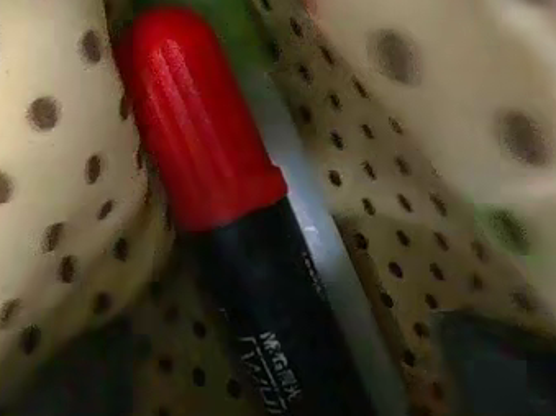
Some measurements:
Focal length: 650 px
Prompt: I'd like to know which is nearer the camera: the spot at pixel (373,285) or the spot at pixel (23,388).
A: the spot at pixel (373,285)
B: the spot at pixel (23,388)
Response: B

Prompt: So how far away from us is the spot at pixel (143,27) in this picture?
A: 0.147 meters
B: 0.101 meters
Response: B

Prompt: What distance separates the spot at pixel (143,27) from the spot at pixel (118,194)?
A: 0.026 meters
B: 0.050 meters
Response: A

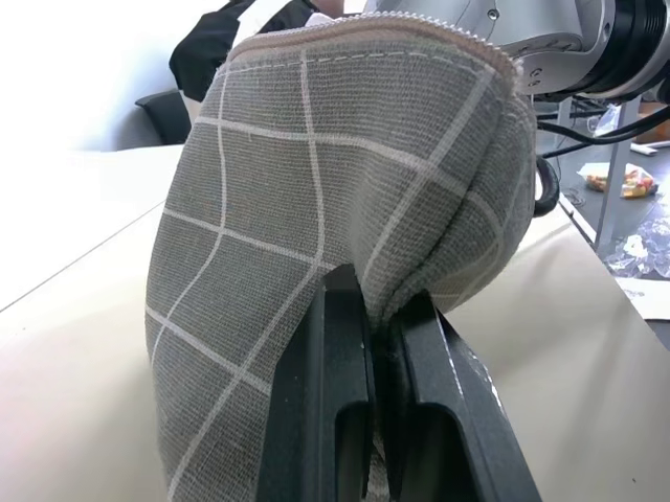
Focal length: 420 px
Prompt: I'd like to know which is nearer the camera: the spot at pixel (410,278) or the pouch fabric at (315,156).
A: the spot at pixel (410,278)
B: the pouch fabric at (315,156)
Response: A

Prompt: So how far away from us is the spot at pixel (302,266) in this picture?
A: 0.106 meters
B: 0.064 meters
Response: A

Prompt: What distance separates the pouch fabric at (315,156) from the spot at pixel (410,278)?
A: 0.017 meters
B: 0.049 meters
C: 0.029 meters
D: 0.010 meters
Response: B

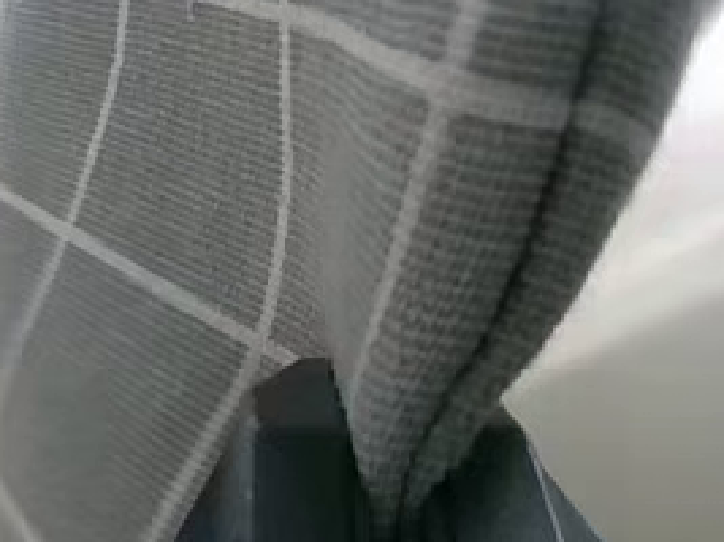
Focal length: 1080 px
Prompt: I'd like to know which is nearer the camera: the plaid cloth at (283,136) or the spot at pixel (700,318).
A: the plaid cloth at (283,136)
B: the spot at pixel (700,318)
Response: A

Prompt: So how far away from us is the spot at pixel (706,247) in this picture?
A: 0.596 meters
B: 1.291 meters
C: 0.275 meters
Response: C

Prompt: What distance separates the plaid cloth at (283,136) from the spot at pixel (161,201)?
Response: 0.030 meters

